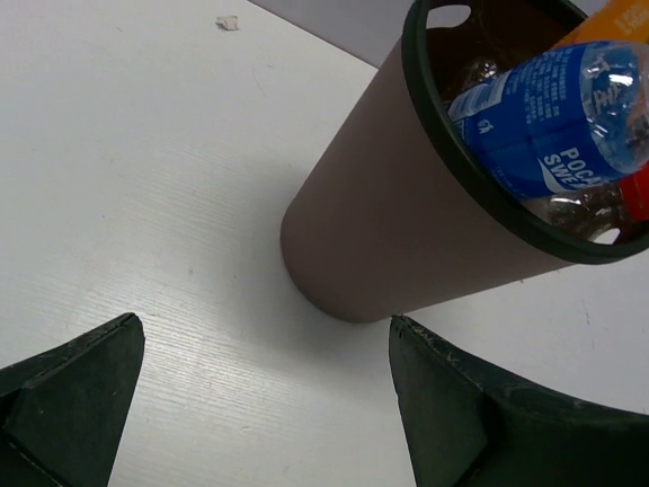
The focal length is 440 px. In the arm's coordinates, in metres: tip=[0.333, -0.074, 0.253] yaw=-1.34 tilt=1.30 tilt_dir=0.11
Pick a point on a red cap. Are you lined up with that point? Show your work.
Red cap: at (634, 186)
Spot straight below the gripper: (160, 399)
Error right in the image ~ 0.192 m
Error up in the image ~ 0.086 m
Image right, in the arm's axes = (cos(yaw), sin(yaw)) = (cos(-1.34), sin(-1.34)) = (0.229, -0.973)
Image up, in the arm's axes = (-sin(yaw), cos(yaw)) = (0.973, 0.229)
Move = error right * image right + error up * image up = 0.192 * (0.229, -0.973) + 0.086 * (0.973, 0.229) = (0.128, -0.167) m
Target = tip + move = (0.333, -0.074) + (0.128, -0.167) = (0.461, -0.241) m
Distance to move = sqrt(0.128**2 + (-0.167)**2) = 0.210 m
Lined up (within 0.02 m)? 0.210 >= 0.02, so no
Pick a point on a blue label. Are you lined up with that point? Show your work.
Blue label: at (522, 121)
Spot straight below the gripper: (160, 399)
Error right in the image ~ 0.104 m
Error up in the image ~ 0.093 m
Image right, in the arm's axes = (cos(yaw), sin(yaw)) = (cos(-1.34), sin(-1.34)) = (0.229, -0.973)
Image up, in the arm's axes = (-sin(yaw), cos(yaw)) = (0.973, 0.229)
Move = error right * image right + error up * image up = 0.104 * (0.229, -0.973) + 0.093 * (0.973, 0.229) = (0.114, -0.080) m
Target = tip + move = (0.333, -0.074) + (0.114, -0.080) = (0.447, -0.154) m
Distance to move = sqrt(0.114**2 + (-0.080)**2) = 0.139 m
Lined up (within 0.02 m)? 0.139 >= 0.02, so no
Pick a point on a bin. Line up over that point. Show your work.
Bin: at (399, 226)
Spot straight below the gripper: (160, 399)
Error right in the image ~ 0.107 m
Error up in the image ~ 0.088 m
Image right, in the arm's axes = (cos(yaw), sin(yaw)) = (cos(-1.34), sin(-1.34)) = (0.229, -0.973)
Image up, in the arm's axes = (-sin(yaw), cos(yaw)) = (0.973, 0.229)
Move = error right * image right + error up * image up = 0.107 * (0.229, -0.973) + 0.088 * (0.973, 0.229) = (0.110, -0.084) m
Target = tip + move = (0.333, -0.074) + (0.110, -0.084) = (0.443, -0.158) m
Distance to move = sqrt(0.110**2 + (-0.084)**2) = 0.138 m
Lined up to begin with (within 0.02 m)? 0.138 >= 0.02, so no
